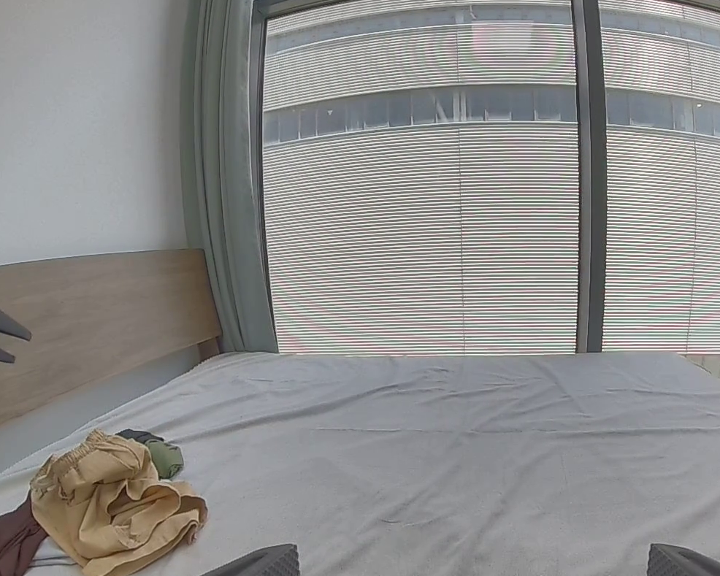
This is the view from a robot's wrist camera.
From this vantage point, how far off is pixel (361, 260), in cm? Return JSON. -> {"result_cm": 166}
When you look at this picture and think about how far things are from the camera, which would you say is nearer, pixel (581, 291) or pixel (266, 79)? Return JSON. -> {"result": "pixel (581, 291)"}
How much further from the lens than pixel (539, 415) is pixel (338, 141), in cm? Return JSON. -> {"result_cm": 90}
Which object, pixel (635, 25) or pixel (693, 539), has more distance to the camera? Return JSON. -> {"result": "pixel (635, 25)"}
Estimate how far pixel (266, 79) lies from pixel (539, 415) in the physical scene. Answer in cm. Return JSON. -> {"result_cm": 186}
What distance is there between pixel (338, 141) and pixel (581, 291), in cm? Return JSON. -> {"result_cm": 121}
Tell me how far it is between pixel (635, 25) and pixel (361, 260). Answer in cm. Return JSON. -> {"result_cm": 156}
